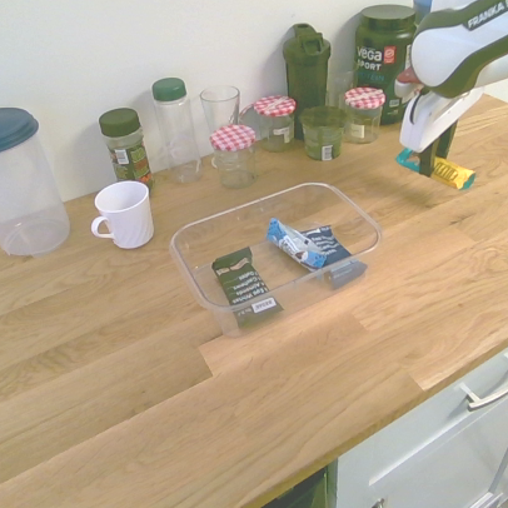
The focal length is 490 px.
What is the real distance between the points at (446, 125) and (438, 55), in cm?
22.5
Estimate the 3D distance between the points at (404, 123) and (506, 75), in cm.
15.9
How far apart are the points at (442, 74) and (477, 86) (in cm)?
4.9
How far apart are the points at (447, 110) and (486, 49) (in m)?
0.236
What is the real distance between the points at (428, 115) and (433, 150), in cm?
10.9
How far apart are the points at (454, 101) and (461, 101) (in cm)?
1.8
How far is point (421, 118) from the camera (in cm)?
68.1
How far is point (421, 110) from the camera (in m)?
0.679
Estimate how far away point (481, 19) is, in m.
0.487
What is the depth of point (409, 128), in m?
0.699
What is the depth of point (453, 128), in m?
0.795
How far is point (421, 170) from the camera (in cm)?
83.0
